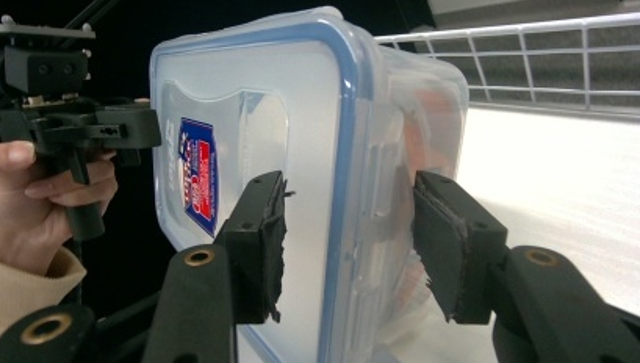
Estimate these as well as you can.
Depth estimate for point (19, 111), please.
20.5 cm.
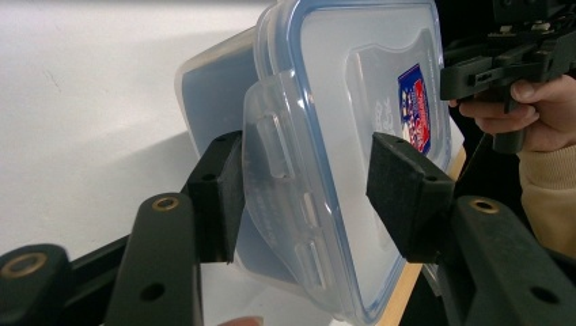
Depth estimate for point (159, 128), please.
16.1 cm.
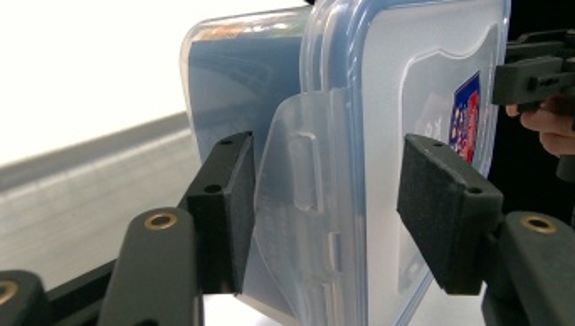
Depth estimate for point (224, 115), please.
13.5 cm.
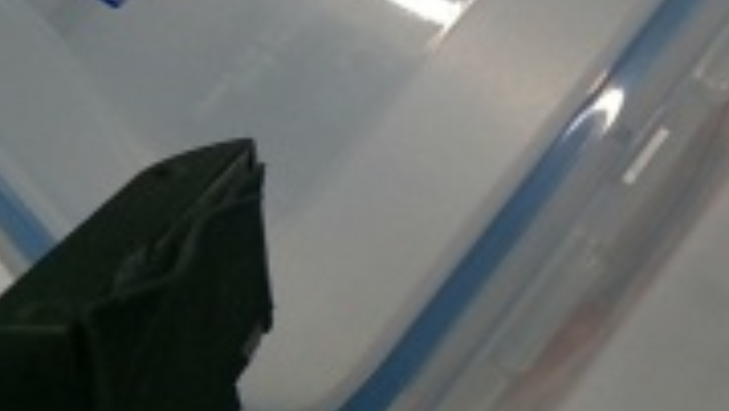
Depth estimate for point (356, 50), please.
12.6 cm.
